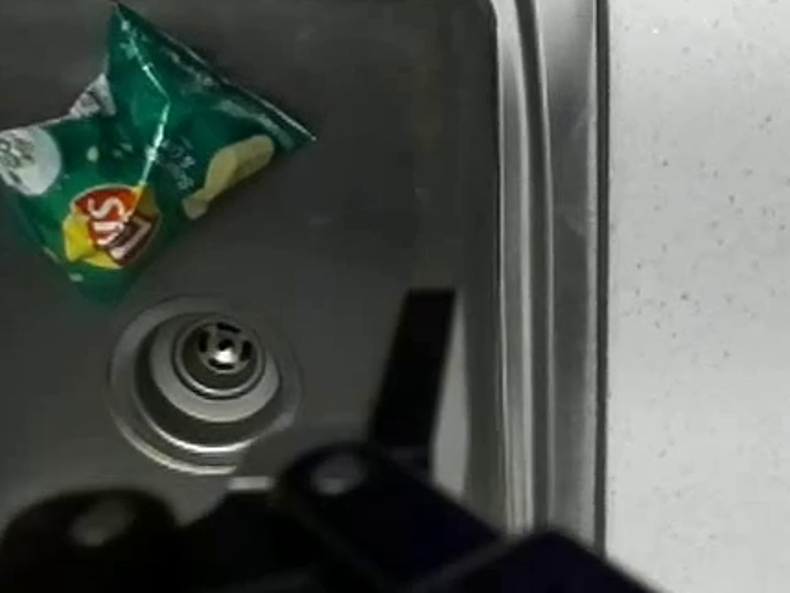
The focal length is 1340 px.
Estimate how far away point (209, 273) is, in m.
0.77
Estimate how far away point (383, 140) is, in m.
0.75
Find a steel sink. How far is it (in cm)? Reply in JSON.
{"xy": [562, 85], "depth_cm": 60.8}
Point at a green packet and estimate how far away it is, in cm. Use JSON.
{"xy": [137, 157], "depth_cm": 68.5}
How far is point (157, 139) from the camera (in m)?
0.68
